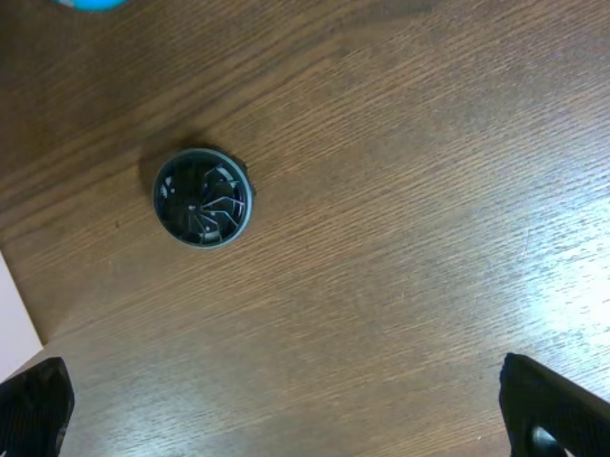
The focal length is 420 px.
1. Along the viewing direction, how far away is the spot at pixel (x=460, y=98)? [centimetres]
22 centimetres
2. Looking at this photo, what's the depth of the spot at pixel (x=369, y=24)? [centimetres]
21 centimetres
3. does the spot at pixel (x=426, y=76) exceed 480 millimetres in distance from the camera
no
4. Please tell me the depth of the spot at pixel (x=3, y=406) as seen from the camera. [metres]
0.07 metres
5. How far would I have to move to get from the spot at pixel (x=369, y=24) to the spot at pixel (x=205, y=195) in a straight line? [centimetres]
12 centimetres
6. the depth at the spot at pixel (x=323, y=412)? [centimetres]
27 centimetres
